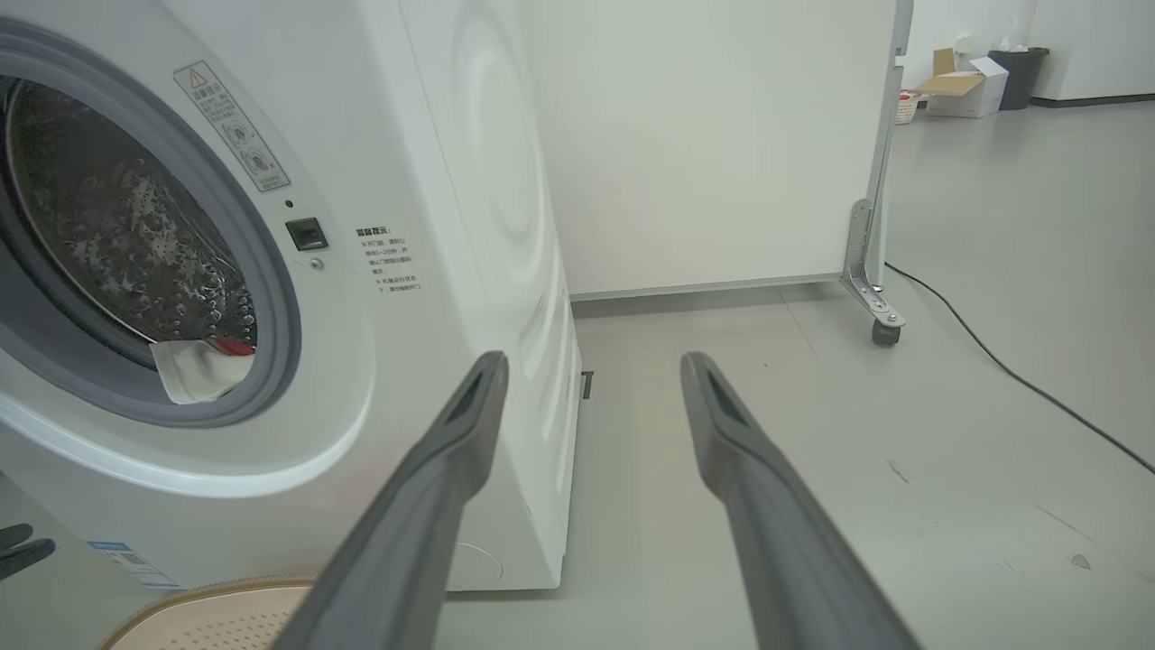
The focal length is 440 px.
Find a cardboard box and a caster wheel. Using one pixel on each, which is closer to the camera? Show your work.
Cardboard box: at (964, 91), depth ≈ 231.4 cm
Caster wheel: at (884, 335), depth ≈ 78.1 cm
Depths: 78.1 < 231.4
Closer to the camera: caster wheel
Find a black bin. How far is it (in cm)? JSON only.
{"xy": [1021, 61], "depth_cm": 226.4}
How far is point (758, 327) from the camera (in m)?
0.911
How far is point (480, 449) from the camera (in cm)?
8.8
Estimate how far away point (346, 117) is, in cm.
23.7
